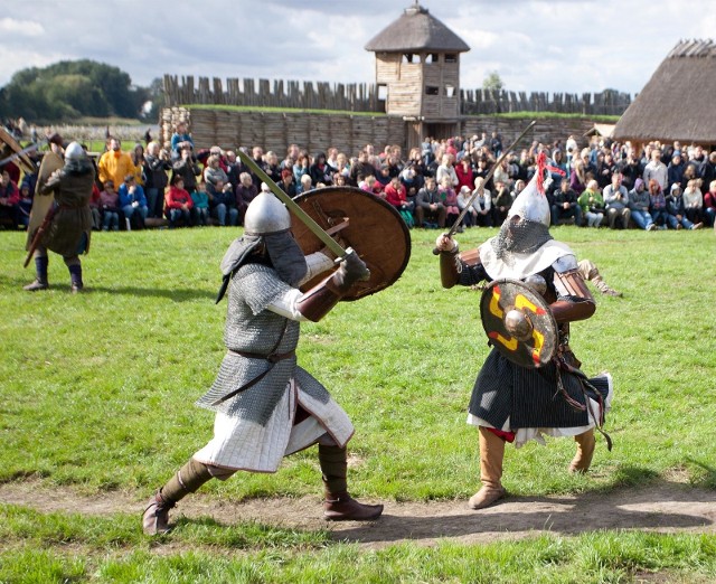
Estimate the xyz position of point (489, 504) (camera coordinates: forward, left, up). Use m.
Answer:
(5.00, -0.72, -1.16)

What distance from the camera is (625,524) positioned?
4711 mm

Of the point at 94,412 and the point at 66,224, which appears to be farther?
the point at 66,224

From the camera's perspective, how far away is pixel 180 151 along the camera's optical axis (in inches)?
626

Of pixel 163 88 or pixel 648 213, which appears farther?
pixel 163 88

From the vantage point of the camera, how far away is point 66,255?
9945 mm

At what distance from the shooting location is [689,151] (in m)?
20.0

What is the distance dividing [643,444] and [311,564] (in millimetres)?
2685

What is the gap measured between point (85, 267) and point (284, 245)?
300 inches

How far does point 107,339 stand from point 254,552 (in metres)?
4.45

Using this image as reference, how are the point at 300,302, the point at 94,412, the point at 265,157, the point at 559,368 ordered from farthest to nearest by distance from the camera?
the point at 265,157
the point at 94,412
the point at 559,368
the point at 300,302

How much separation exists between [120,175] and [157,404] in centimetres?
907

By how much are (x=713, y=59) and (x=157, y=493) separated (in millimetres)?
28483

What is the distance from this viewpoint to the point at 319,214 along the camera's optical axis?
4.73m

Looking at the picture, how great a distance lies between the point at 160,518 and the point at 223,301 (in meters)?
5.53

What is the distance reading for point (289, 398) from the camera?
14.7 ft

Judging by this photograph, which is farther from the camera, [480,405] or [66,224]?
[66,224]

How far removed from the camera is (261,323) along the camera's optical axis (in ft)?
14.3

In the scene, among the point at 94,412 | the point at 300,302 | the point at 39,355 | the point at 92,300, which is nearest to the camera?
the point at 300,302

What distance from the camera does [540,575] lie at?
3973mm

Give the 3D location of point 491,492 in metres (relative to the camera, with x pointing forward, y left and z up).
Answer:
(5.02, -0.73, -1.10)

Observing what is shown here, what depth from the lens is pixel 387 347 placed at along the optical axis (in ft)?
26.6

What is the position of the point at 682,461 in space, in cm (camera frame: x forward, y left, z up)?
(552, -196, -102)
